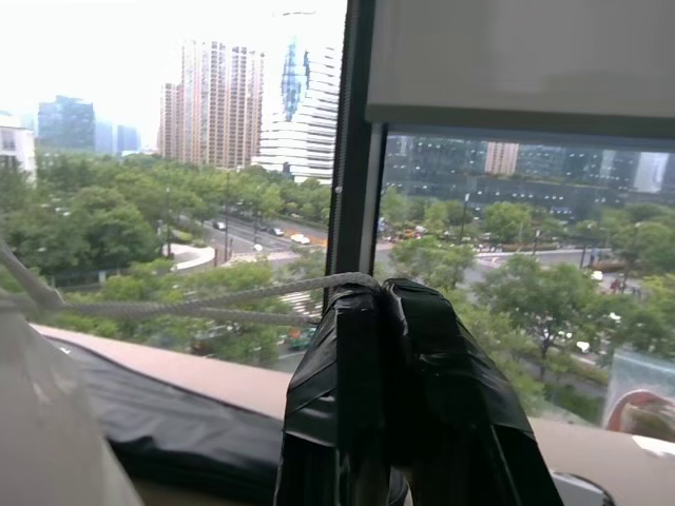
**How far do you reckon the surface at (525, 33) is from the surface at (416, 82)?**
about 142 mm

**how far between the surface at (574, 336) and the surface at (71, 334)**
about 911 mm

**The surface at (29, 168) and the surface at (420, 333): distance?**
about 1207 mm

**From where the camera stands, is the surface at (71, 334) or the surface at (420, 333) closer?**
the surface at (420, 333)

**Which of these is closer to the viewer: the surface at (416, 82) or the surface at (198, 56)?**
the surface at (416, 82)

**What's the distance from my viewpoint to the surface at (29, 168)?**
about 1000 mm

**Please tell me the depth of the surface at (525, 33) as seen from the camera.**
about 511 mm

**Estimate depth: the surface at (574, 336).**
about 835 mm

